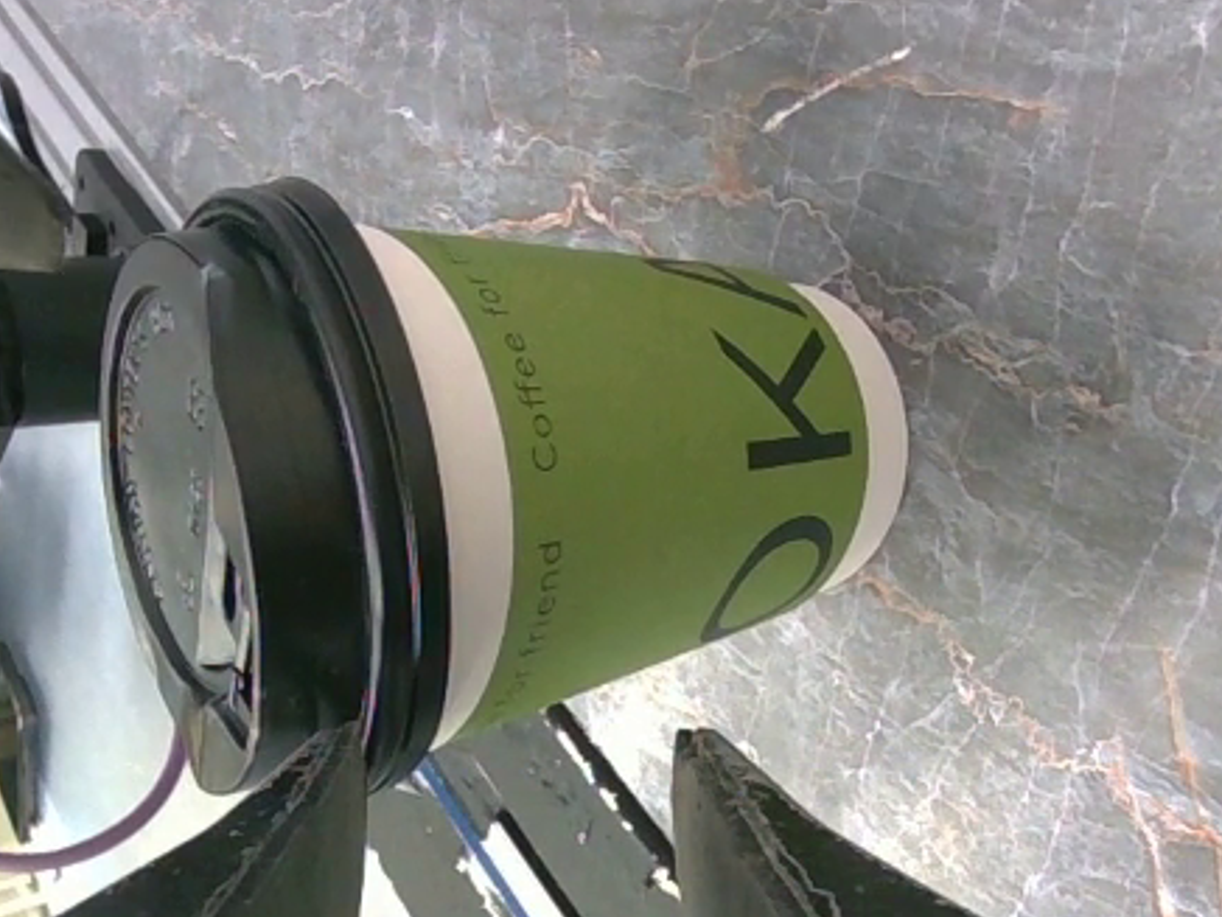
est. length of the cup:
4.8 inches.
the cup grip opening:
2.6 inches.
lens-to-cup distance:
5.8 inches.
